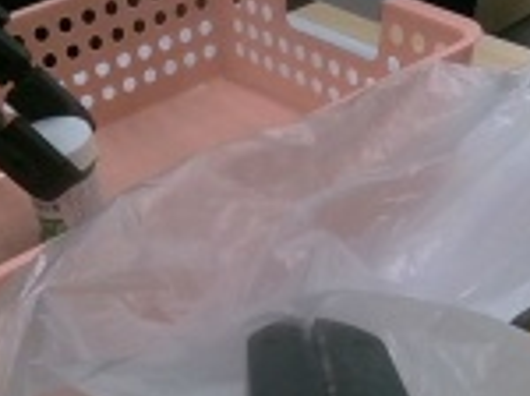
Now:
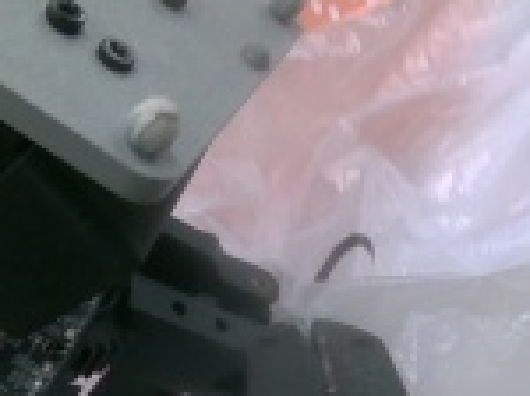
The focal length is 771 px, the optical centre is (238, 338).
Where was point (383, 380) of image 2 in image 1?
on the gripper
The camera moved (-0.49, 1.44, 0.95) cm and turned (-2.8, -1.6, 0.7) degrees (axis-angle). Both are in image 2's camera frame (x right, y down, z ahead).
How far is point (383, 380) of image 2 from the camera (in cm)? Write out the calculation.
In image 1: it moves with the camera, so can't triangulate
Depth by eye ≈ 11.7 cm
